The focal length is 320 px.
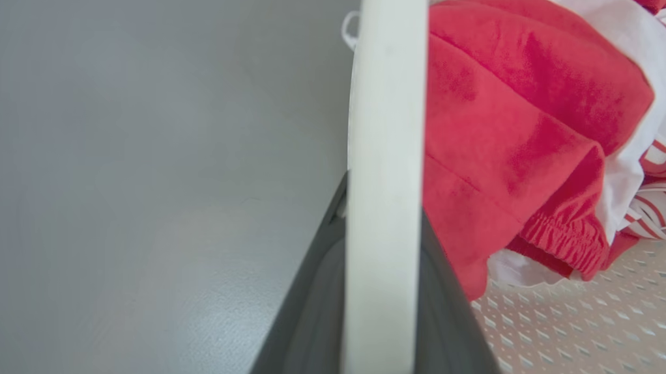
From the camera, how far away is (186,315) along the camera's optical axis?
22.6cm

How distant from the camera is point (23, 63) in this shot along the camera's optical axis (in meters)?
0.200

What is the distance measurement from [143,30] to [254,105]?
0.083m

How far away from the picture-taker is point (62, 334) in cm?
22.4

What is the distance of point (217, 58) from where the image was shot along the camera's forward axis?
0.207 meters

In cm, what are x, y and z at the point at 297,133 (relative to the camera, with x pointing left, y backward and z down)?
(2.4, -21.5, -3.6)

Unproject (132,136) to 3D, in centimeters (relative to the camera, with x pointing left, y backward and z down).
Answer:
(12.7, -21.0, -3.2)

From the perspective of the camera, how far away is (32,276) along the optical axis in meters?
0.220

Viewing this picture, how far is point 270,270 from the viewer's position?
0.733 feet

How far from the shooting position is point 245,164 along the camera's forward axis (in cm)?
21.8

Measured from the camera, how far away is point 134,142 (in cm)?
21.0

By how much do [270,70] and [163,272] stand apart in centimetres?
15.0

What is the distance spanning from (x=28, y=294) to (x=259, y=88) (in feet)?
0.667

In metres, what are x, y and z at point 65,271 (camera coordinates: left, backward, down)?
(0.172, -0.218, 0.054)

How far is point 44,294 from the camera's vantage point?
0.221 m
